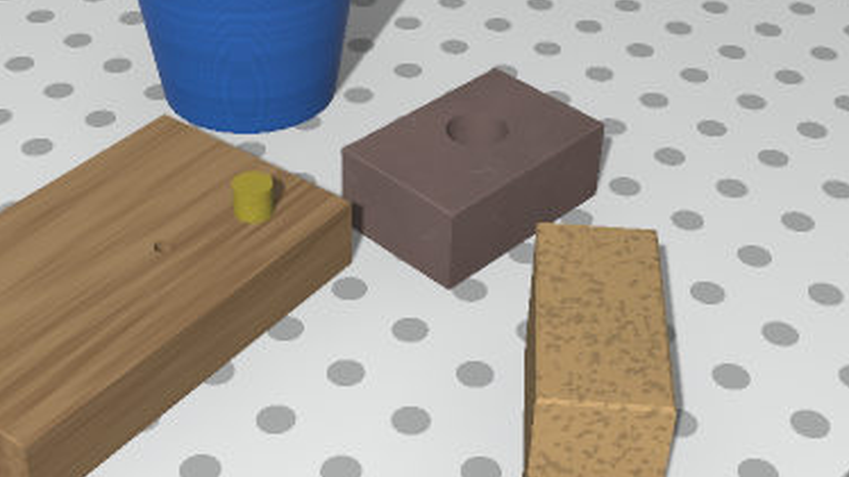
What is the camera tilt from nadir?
52 deg
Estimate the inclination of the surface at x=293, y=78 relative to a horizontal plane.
81 deg
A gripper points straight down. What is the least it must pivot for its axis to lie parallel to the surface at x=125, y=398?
0 deg
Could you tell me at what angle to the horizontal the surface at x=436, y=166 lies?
0 deg
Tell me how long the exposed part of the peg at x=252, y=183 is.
0.009 meters
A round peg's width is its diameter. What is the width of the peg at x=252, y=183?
0.011 meters
